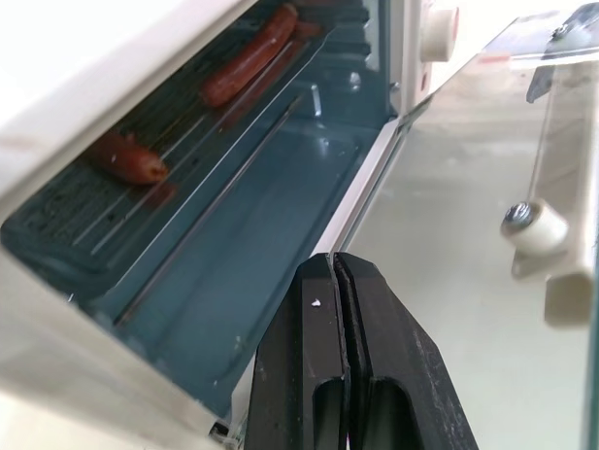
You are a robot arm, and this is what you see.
Does the sausage tray located at 194,130 fall at a range of less than 0.1 meters from the camera?
[A] No
[B] Yes
[A]
I need the actual distance from point 78,339 to the sausage tray located at 194,130, not the on-screen one.
[A] 0.168 meters
[B] 0.078 meters
[C] 0.362 meters
[A]
Which of point 71,308 and point 359,23 is at the greater distance from the camera?
[A] point 359,23
[B] point 71,308
[A]
Tell me how far it is between point 300,278 and point 359,23.
[A] 0.141 meters
[B] 0.086 meters
[C] 0.230 meters
[D] 0.376 meters
[C]
Which is the more distant of point 300,278 and point 371,144?
[A] point 300,278
[B] point 371,144
[B]
